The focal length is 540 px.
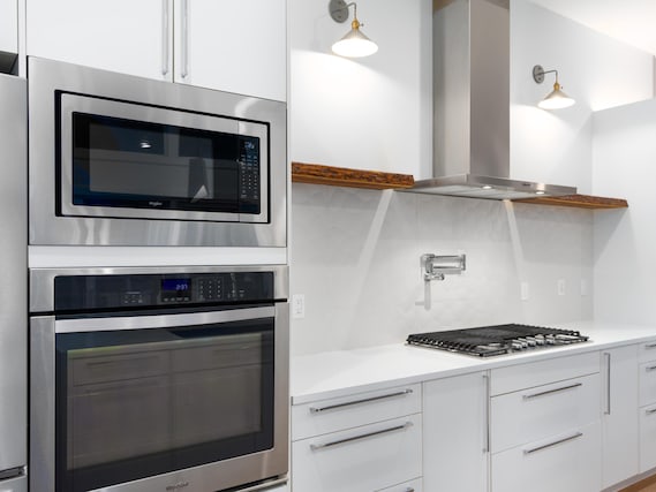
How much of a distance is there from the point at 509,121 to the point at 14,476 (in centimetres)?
264

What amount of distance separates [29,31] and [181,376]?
941 mm

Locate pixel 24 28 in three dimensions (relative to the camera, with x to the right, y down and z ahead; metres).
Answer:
(-0.72, -0.52, 1.28)

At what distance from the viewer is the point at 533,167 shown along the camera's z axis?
3.48 m

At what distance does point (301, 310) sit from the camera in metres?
2.47

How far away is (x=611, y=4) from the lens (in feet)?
11.1

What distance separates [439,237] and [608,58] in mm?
2172

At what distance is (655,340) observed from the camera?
3.14 meters

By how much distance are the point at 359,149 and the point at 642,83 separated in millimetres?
2846

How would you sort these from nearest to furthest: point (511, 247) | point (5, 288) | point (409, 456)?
point (5, 288) < point (409, 456) < point (511, 247)

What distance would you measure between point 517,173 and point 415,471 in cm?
206

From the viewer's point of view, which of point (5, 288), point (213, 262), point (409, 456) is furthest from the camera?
point (409, 456)

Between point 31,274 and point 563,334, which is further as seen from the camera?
point 563,334

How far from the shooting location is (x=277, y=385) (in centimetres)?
164

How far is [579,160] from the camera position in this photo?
377 cm

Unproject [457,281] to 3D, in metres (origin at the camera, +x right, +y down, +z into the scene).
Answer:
(0.73, 0.20, 3.06)

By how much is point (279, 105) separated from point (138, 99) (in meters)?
0.43

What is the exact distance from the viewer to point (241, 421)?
159 cm

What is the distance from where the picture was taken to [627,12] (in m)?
3.48

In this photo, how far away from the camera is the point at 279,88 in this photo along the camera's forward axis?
168cm

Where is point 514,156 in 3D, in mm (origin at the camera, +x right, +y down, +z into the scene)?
(1171, -563, 3372)

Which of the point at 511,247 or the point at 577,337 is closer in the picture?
the point at 577,337

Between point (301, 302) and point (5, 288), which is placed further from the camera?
point (301, 302)
